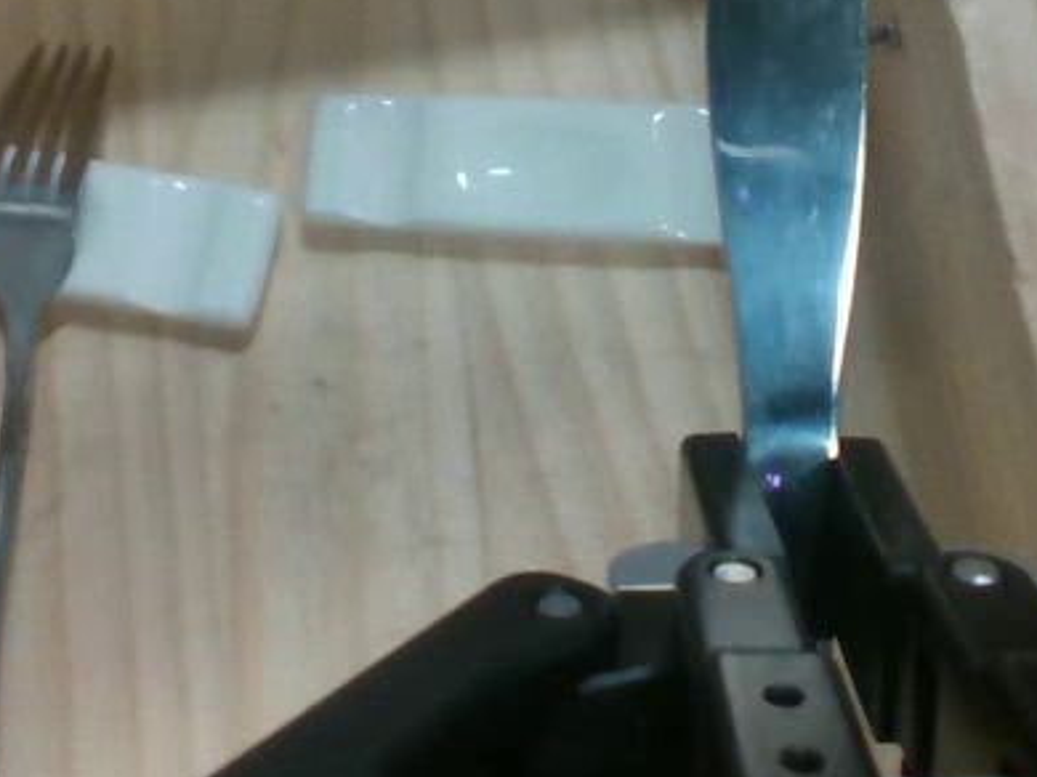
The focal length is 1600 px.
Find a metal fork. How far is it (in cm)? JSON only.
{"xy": [17, 371], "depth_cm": 37.4}
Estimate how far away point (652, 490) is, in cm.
35.4
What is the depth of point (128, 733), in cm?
35.5
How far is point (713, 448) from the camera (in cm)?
17.6
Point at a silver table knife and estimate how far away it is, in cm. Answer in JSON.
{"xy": [783, 78], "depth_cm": 18.1}
